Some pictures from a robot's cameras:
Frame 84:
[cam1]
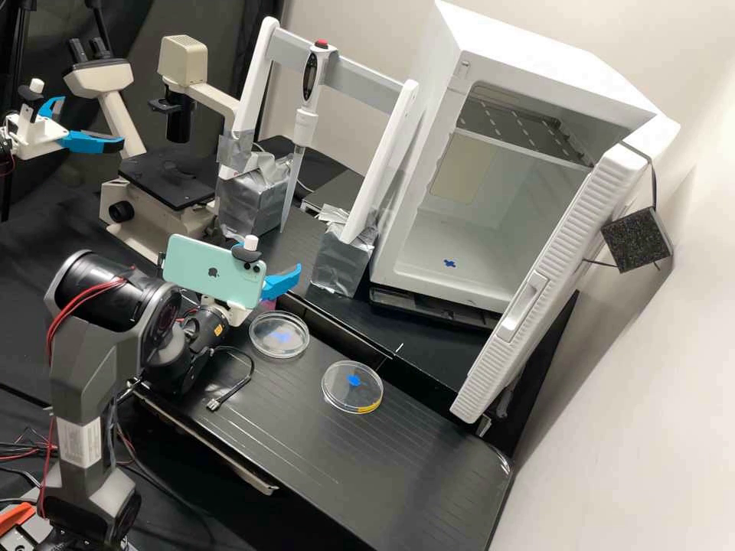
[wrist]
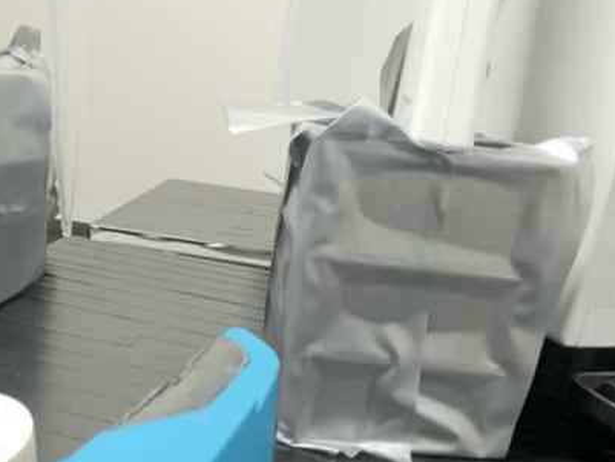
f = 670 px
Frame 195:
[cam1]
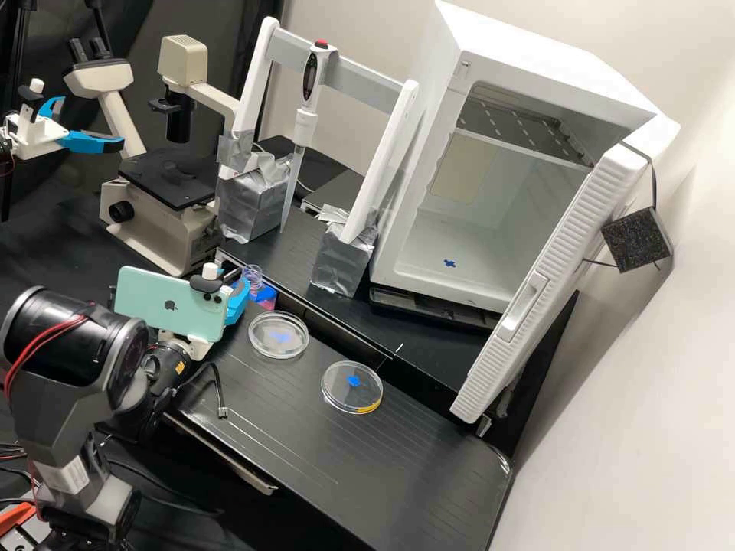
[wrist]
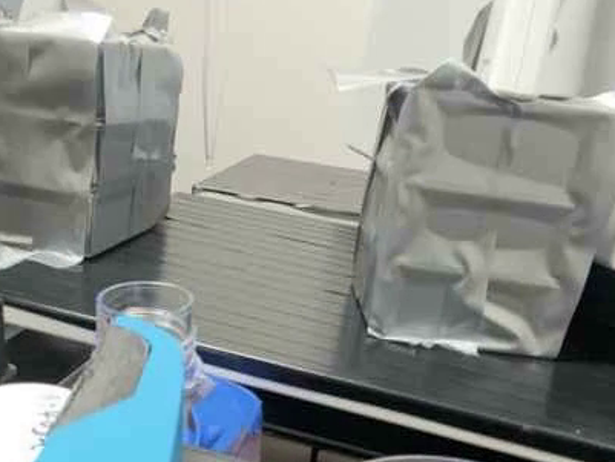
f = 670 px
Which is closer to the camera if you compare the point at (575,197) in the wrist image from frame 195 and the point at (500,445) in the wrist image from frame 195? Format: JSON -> {"result": "point at (500,445) in the wrist image from frame 195"}
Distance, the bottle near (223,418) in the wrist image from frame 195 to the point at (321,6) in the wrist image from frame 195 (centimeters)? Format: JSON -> {"result_cm": 97.2}
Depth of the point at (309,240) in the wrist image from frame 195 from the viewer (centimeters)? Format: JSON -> {"result_cm": 45.5}
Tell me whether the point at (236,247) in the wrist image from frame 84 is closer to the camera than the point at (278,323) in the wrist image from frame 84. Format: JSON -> {"result": false}
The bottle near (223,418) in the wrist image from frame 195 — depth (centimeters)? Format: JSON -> {"result_cm": 23.8}
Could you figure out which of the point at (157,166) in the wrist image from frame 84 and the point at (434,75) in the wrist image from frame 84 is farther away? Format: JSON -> {"result": "point at (157,166) in the wrist image from frame 84"}
